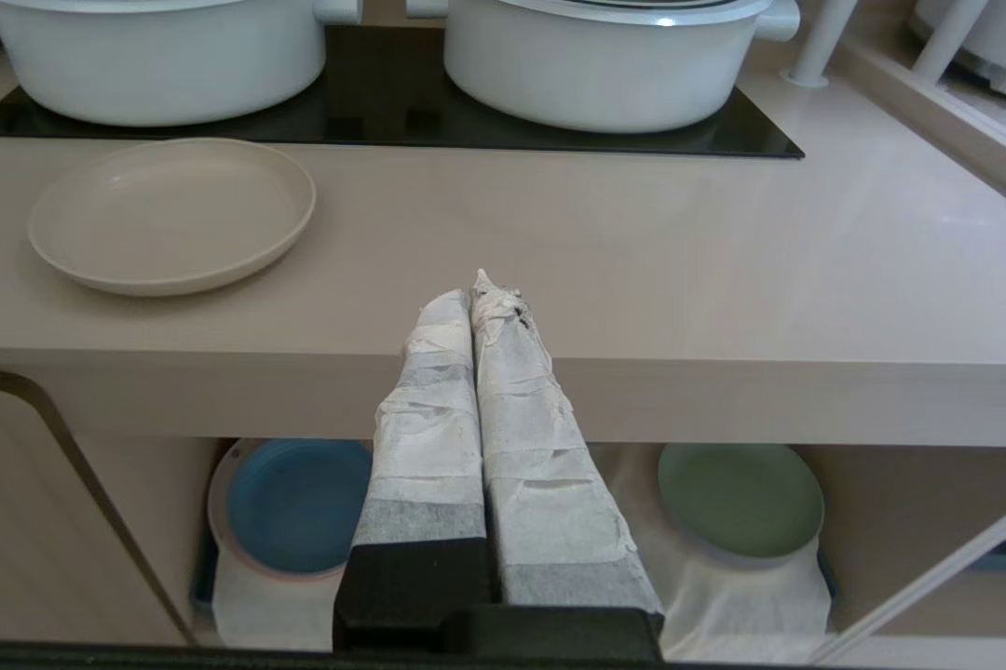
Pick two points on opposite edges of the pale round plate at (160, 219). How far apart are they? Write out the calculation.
Real size ≈ 19.2 cm
Endpoints: (29, 236), (314, 200)
Size in pixels = √((314 - 29)² + (236 - 200)²) = 287 px
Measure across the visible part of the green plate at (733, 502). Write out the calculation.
Real size ≈ 17.9 cm
Endpoints: (665, 502), (822, 502)
Size in pixels = 822 - 665 = 157 px
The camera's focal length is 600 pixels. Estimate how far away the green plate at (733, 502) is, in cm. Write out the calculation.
Distance = focal length · real size / size in pixels = 600 · 17.9 / 157 = 68.4 cm
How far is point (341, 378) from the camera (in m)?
0.363
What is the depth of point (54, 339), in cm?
35.5
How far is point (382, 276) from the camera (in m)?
0.407
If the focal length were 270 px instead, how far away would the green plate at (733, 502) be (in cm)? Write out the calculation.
Distance = focal length · real size / size in pixels = 270 · 17.9 / 157 = 30.8 cm
